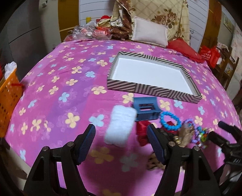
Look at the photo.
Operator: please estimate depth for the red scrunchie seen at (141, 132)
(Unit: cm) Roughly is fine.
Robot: 18 centimetres
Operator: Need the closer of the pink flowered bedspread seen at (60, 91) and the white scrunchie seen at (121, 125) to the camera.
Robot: the white scrunchie
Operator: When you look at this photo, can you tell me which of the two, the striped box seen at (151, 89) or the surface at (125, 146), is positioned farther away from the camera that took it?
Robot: the striped box seen at (151, 89)
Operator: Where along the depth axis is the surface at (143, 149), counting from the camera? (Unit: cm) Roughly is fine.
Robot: 17 centimetres
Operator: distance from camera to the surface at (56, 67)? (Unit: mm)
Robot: 357 millimetres
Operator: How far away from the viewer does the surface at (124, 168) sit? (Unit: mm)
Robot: 144 millimetres
